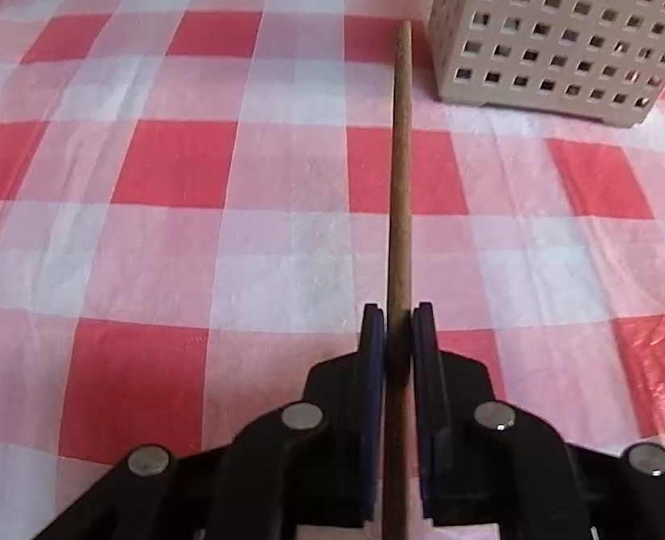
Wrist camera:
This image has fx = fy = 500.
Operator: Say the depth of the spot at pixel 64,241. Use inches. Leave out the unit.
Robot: 8.1
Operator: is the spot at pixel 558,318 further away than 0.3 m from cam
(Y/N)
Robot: N.
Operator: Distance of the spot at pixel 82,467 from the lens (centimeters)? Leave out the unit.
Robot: 15.7
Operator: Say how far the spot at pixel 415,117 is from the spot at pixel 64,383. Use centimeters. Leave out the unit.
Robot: 21.8
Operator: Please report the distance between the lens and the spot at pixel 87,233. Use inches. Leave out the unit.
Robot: 8.2
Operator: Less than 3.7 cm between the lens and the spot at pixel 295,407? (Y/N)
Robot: N.
